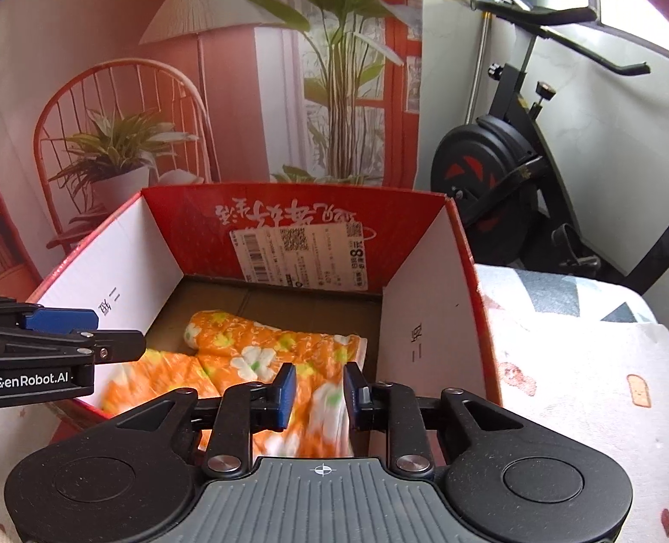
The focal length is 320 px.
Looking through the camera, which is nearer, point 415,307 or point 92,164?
point 415,307

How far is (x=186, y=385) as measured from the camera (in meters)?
0.220

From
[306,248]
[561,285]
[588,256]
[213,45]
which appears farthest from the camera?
[588,256]

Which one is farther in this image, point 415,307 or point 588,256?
point 588,256

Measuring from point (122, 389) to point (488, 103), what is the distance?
53.03 inches

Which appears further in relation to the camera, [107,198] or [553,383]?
[107,198]

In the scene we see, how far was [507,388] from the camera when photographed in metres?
0.250

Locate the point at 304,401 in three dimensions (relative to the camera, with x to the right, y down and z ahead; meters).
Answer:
(-0.022, 0.095, 0.221)

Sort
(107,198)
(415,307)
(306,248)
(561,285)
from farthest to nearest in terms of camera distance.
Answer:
(107,198) → (561,285) → (306,248) → (415,307)

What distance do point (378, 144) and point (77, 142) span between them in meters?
0.691

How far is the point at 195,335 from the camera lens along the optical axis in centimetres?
26.5

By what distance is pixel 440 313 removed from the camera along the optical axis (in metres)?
0.194

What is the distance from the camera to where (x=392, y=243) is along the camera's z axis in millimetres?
286

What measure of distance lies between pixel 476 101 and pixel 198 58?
40.08 inches

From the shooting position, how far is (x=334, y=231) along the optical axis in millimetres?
288

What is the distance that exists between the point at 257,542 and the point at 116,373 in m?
0.242

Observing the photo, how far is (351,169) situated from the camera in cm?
75.9

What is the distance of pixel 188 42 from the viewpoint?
45.3cm

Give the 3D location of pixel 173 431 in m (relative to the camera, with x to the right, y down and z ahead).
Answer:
(-0.038, 0.037, 0.062)

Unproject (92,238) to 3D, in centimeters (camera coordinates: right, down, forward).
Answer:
(-21.6, -3.4, 22.7)

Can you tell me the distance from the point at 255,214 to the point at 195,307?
123mm

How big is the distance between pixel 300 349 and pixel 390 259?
11.7cm

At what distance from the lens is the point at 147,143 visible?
0.547 meters
